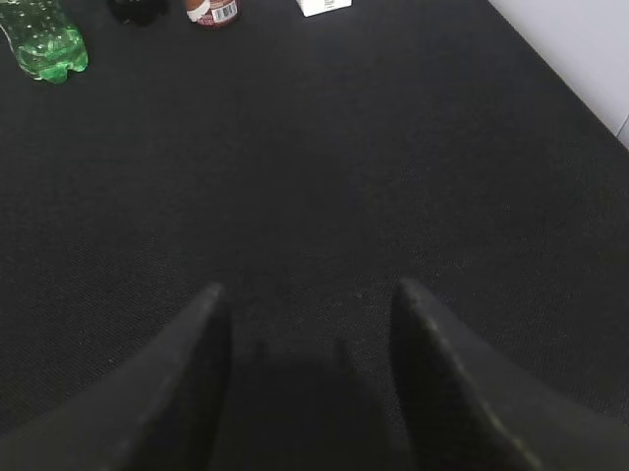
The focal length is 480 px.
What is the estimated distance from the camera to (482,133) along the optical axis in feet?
1.129

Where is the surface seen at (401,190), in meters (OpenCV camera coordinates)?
(0.056, -0.018, 0.321)

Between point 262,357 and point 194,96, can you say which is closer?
point 262,357

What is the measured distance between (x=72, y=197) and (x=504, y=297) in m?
0.288

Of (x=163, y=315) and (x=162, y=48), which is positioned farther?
(x=162, y=48)

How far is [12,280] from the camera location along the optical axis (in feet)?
0.988

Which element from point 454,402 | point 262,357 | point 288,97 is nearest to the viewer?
point 454,402

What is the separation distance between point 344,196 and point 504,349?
0.133m

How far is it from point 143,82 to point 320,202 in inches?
7.87

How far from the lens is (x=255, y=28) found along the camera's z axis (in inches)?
17.45

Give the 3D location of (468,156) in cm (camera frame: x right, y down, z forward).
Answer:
(10.4, -4.2, 33.3)

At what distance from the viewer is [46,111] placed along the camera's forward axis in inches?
15.48

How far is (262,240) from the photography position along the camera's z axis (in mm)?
305

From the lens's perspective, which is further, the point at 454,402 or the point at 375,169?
the point at 375,169

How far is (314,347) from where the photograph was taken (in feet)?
0.857

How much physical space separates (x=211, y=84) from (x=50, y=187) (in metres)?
0.146

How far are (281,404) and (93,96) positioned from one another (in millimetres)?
299

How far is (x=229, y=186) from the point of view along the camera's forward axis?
33.3cm

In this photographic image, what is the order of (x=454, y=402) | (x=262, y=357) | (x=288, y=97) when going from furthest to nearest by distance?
(x=288, y=97) > (x=262, y=357) > (x=454, y=402)

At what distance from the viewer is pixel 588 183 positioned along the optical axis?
0.313 meters

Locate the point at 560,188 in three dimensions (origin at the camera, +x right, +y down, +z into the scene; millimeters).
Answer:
(157, -19, 312)

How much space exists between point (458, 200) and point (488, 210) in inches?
0.77

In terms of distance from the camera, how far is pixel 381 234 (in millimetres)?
302
